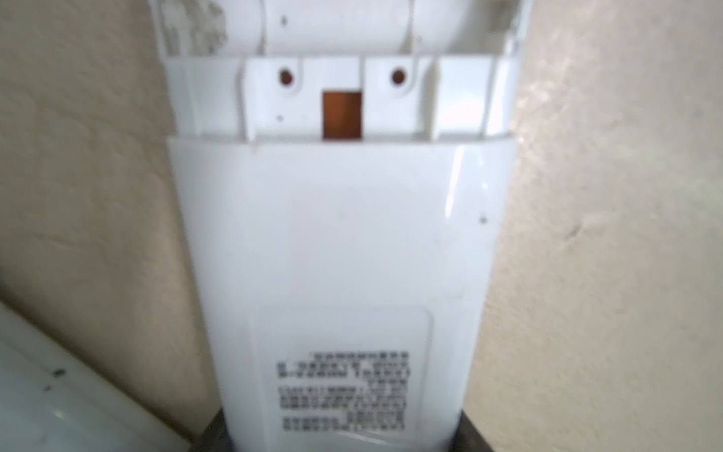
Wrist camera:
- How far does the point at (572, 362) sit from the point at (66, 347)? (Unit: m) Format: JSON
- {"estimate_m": 0.122}
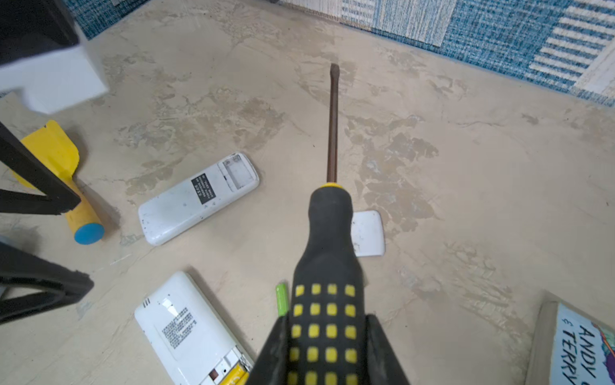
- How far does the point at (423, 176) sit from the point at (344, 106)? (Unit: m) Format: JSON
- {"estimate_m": 0.149}
